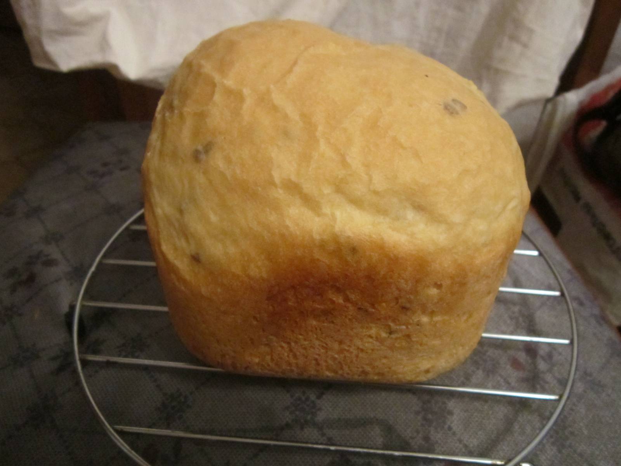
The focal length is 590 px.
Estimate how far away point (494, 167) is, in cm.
26.3
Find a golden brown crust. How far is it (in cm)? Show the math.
Location: (329, 204)
Edges: (155, 127), (500, 282)
Span in the image = sqrt((500 - 155)**2 + (282 - 127)**2) = 378 px
Actual span ~ 17.0 cm
Distance = focal length * actual span / span in the image = 590 * 17.0 / 378 = 26.5 cm
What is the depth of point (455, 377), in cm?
33.5
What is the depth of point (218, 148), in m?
0.257
